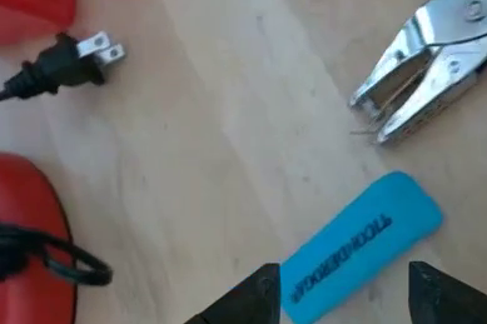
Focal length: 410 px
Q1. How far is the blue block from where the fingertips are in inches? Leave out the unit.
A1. 0.7

